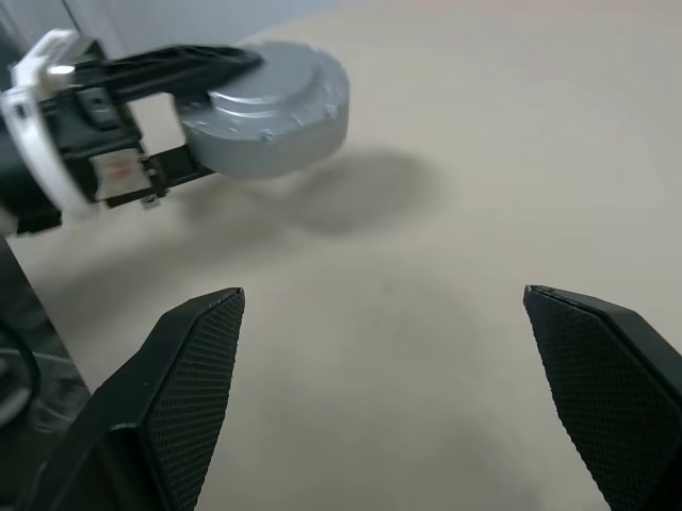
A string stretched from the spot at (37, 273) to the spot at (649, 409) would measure 0.298 m.
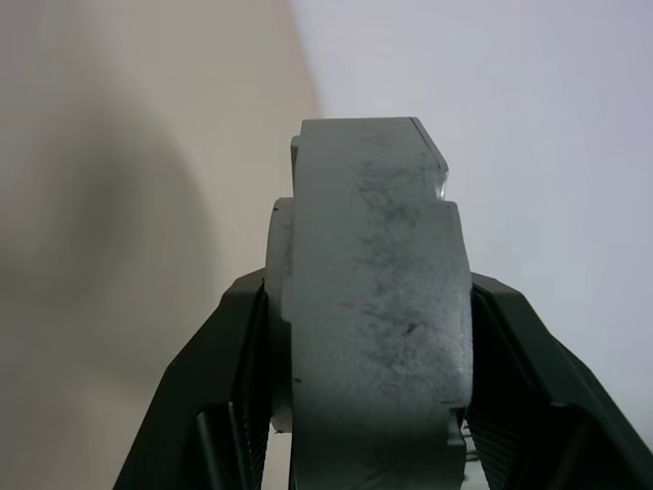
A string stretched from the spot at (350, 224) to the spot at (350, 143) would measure 0.025 m.
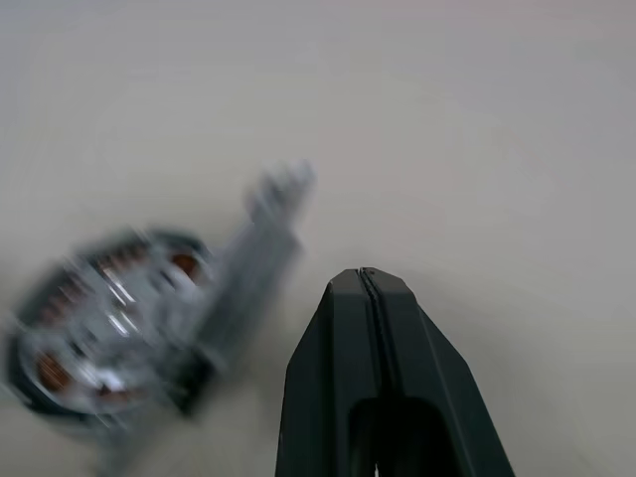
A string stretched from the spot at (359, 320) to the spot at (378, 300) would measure 0.007 m.
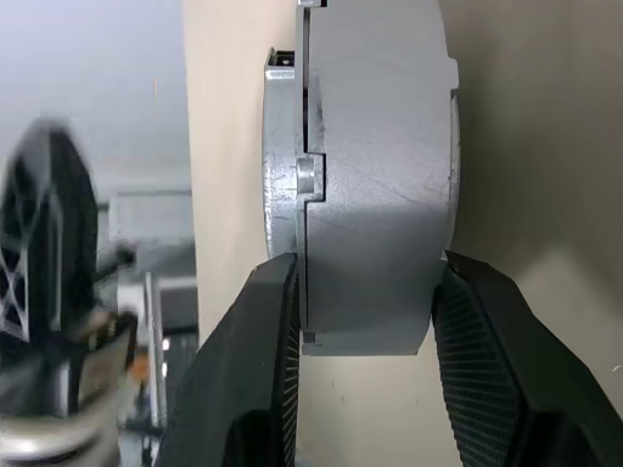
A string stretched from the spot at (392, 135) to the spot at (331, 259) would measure 0.024 m.
